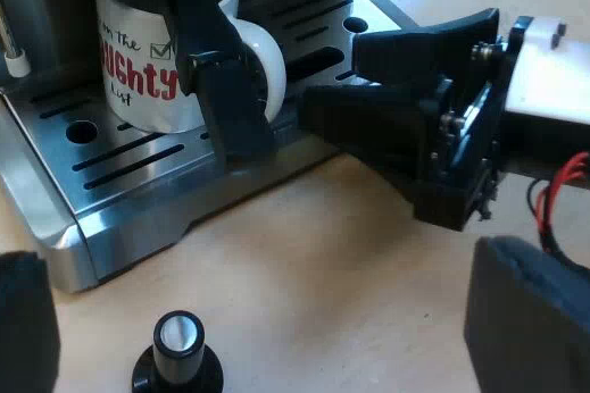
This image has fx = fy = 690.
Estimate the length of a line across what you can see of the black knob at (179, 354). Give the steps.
Real span ≈ 4.0 cm
Edges: (142, 354), (215, 354)
Span in pixels = 215 − 142 = 73 px
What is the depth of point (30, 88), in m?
0.439
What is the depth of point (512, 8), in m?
0.640
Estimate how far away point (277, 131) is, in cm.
44.0
